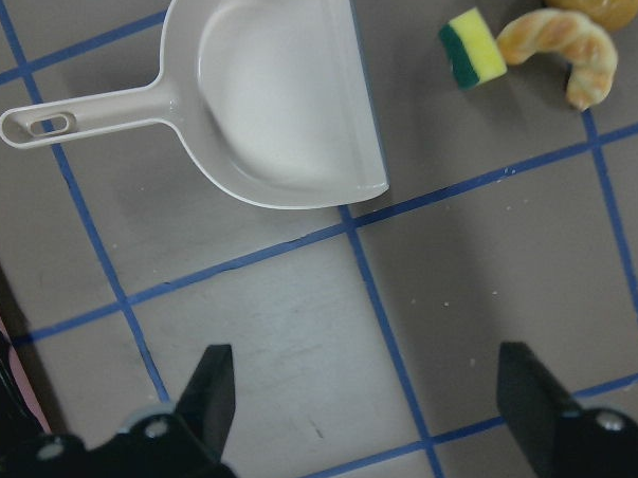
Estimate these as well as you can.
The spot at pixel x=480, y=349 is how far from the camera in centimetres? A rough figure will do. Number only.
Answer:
49
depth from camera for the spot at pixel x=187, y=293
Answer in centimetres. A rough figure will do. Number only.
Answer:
49
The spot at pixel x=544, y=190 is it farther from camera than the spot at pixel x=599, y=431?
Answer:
Yes
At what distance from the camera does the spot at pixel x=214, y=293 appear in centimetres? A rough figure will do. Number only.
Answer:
49
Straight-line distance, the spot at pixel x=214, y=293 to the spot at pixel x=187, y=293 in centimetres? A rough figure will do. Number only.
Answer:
3
